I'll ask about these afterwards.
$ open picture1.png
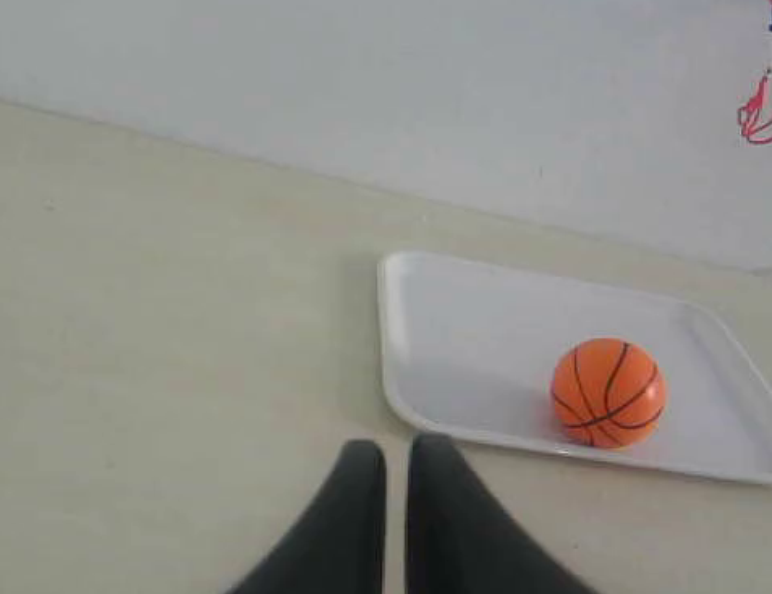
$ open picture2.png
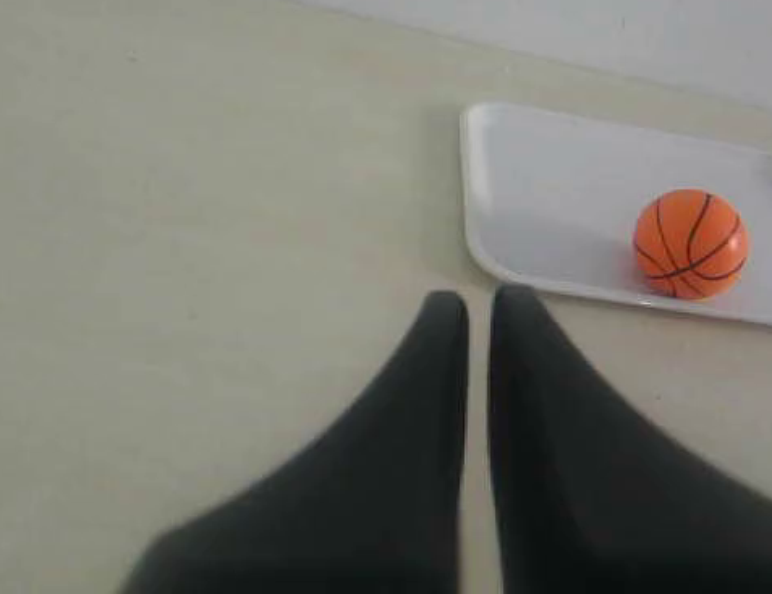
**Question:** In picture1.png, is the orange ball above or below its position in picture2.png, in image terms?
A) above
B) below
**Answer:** B)

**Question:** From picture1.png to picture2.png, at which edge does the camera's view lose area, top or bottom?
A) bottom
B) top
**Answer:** B)

